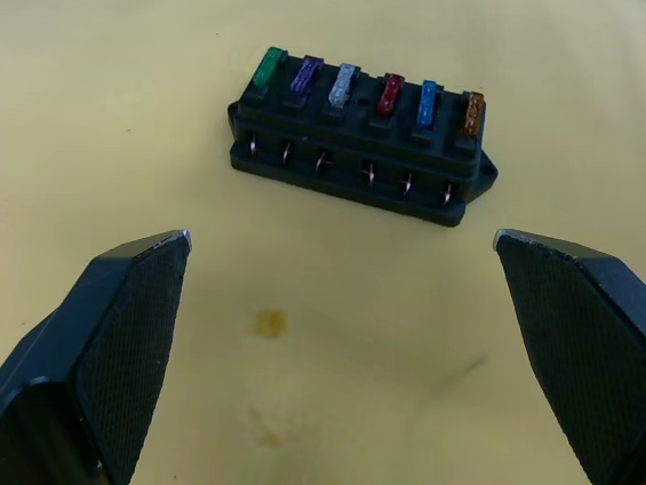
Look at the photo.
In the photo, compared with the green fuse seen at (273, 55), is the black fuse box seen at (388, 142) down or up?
Down

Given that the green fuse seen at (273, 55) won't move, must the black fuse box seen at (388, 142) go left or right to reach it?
Left

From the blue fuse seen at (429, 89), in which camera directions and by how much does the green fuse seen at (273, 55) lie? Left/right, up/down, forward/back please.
56 mm left, 17 mm up, 16 mm forward

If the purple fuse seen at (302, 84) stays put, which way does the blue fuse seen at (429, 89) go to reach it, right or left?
Left

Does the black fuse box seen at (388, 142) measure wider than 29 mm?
Yes

